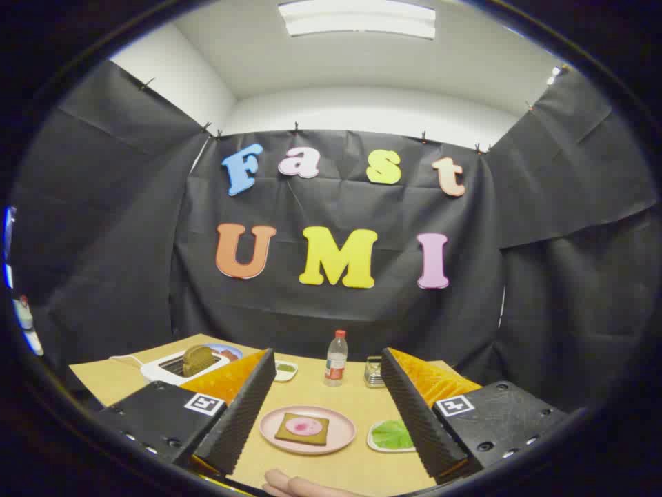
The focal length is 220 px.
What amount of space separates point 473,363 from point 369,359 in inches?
27.68

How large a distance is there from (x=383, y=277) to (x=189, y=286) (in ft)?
3.229

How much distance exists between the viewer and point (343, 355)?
0.602m

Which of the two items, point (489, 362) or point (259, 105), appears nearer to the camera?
point (489, 362)

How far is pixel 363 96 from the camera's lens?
137.6 centimetres

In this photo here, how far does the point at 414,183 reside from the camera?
1.084m

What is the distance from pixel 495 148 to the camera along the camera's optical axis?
914 millimetres

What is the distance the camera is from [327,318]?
0.995 m

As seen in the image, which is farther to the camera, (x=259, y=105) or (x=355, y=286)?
(x=259, y=105)

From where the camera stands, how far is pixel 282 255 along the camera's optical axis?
3.489 ft

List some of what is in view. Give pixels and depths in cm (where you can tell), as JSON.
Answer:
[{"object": "small white tray", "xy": [374, 446]}, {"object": "blue plate", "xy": [228, 353], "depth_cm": 68.8}, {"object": "small glass jar", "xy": [374, 371]}, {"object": "pink plate", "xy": [338, 434]}, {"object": "little white dish", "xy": [285, 370], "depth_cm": 66.3}, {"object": "plastic bottle", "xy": [336, 357], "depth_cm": 59.9}]

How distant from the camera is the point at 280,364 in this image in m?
0.702

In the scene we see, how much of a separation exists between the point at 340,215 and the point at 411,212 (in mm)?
361

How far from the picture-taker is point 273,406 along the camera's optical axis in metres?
0.433

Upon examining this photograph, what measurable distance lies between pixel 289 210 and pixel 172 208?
66.2 centimetres

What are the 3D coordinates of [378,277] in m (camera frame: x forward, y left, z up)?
(1.030, -0.224, -0.159)

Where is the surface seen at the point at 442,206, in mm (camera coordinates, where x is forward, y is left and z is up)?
(1051, -586, 261)

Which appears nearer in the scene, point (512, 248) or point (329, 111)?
point (512, 248)
